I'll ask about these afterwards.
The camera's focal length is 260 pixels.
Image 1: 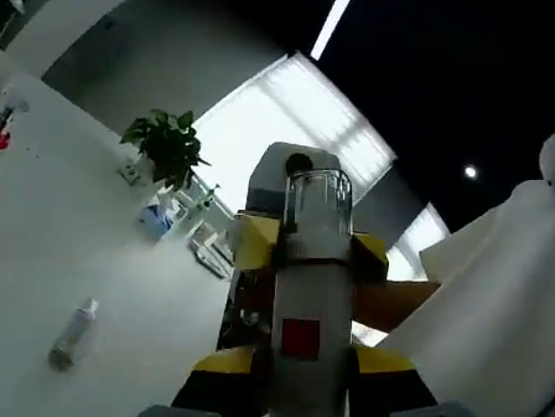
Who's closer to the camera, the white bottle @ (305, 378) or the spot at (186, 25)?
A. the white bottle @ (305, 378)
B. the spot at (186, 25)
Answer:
A
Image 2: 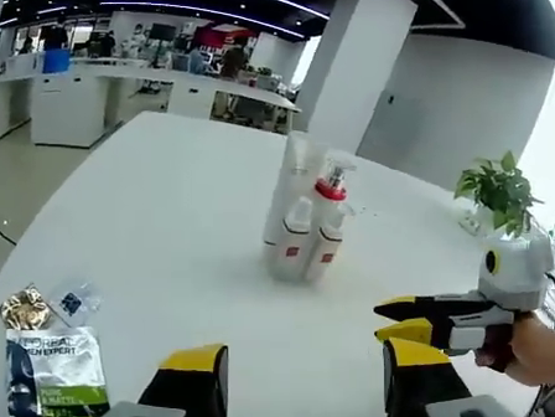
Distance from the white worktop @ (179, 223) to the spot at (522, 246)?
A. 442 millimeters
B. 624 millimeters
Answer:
A
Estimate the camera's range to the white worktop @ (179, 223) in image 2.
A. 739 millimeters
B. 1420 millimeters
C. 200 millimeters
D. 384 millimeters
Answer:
D
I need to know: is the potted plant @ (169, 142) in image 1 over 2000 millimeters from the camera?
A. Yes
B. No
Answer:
B
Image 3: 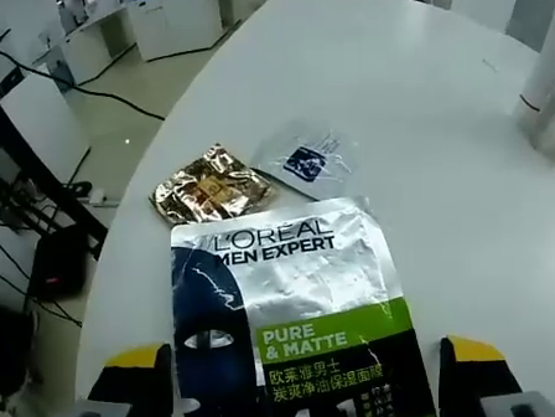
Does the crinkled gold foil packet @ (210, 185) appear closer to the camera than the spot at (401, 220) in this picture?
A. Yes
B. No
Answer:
B
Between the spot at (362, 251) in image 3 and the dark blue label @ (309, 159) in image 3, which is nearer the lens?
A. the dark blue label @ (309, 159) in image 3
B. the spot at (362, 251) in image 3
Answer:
B
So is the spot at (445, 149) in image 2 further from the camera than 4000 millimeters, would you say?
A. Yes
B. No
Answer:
B
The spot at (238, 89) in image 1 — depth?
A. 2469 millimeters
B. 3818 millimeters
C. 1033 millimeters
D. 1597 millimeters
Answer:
A
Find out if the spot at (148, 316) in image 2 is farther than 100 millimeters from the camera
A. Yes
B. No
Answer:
A
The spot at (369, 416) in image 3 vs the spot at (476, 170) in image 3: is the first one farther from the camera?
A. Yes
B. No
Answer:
B
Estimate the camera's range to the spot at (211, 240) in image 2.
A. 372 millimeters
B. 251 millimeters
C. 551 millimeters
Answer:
A
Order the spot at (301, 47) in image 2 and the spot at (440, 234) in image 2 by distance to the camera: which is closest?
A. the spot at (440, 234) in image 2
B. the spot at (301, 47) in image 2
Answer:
A
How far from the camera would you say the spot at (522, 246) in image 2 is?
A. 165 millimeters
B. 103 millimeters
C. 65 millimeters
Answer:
A
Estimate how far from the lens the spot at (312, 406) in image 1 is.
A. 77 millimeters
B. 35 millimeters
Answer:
A
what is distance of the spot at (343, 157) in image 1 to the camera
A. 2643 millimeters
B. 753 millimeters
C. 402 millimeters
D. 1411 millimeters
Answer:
A
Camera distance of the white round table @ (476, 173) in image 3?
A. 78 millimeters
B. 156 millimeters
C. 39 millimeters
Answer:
B
